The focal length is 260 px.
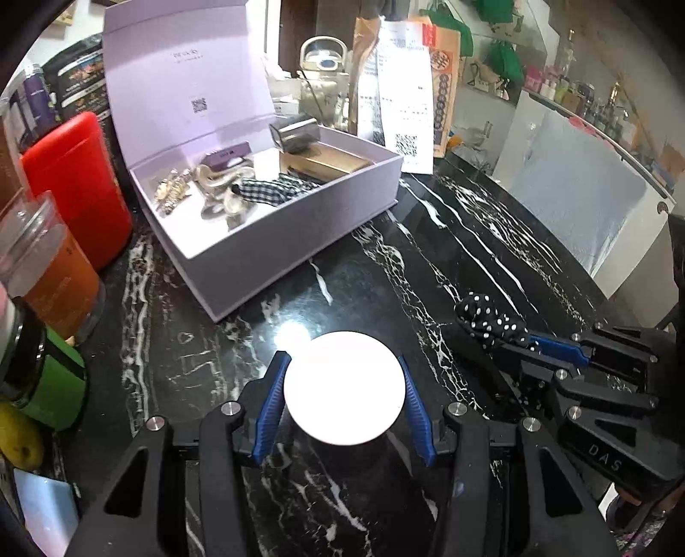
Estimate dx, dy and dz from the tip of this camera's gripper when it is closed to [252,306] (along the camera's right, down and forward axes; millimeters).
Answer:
(-62, -23, 47)

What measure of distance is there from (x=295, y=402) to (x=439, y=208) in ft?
0.876

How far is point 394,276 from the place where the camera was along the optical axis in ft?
0.679

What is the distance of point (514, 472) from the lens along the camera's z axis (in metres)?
0.052

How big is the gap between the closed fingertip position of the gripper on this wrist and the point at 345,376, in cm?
2.9

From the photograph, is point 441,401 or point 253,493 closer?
point 441,401

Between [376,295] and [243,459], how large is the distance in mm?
149

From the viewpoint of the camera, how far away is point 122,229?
0.638ft

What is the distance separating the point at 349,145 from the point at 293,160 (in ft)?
0.223

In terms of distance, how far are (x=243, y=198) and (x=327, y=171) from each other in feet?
0.293

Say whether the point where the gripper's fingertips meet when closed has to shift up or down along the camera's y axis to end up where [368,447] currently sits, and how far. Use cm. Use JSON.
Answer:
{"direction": "down", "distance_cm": 5.2}

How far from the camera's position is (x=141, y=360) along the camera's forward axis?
0.459 feet

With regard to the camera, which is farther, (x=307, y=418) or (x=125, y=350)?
(x=125, y=350)

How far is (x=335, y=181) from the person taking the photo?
18.3cm

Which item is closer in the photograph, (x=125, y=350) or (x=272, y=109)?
(x=125, y=350)

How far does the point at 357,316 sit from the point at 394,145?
0.826 feet

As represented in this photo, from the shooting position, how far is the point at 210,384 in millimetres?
139

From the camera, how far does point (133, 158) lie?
0.203 meters

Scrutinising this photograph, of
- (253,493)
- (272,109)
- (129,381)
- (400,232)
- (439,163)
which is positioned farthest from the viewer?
(439,163)

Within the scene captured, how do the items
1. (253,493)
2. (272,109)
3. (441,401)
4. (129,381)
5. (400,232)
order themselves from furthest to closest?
(272,109) > (400,232) > (129,381) > (253,493) > (441,401)

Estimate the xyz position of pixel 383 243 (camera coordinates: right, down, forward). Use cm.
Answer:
(3.8, -4.2, 23.1)

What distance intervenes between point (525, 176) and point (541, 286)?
0.714 meters

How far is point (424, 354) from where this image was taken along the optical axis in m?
0.165

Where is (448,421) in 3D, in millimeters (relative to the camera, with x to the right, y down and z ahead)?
(35, 43, 73)

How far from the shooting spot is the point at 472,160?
1.584 m

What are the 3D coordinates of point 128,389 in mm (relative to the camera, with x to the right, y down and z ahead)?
(-144, 67, 124)

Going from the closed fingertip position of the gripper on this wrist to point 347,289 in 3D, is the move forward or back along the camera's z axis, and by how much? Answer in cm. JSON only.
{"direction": "forward", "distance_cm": 6.4}
